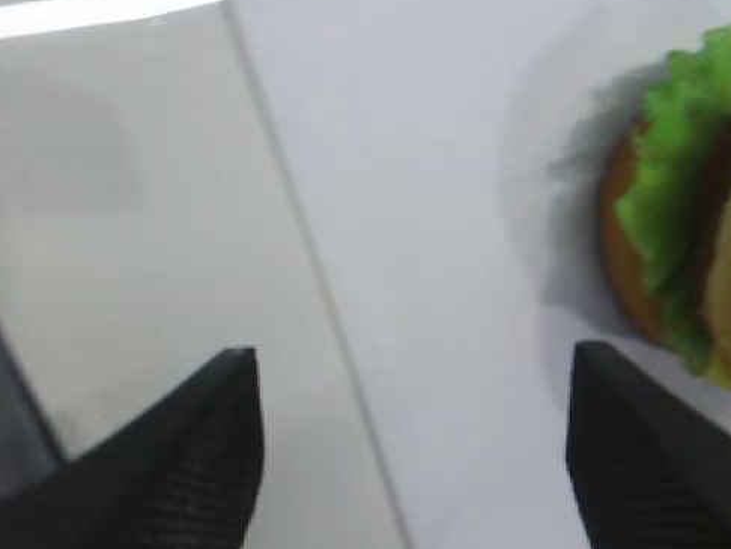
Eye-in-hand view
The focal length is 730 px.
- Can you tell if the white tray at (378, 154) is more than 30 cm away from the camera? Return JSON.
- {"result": false}
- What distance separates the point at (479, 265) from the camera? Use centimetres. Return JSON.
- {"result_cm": 21.0}
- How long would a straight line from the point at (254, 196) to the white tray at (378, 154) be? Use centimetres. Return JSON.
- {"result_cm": 3.5}
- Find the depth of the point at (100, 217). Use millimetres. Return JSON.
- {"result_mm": 173}
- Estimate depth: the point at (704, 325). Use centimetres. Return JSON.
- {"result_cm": 19.9}
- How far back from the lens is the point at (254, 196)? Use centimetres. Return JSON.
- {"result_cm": 18.5}
